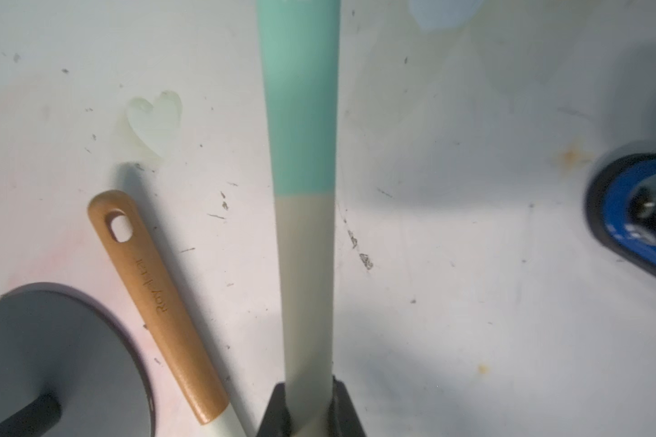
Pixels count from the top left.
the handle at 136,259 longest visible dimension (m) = 0.127
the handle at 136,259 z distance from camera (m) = 0.160
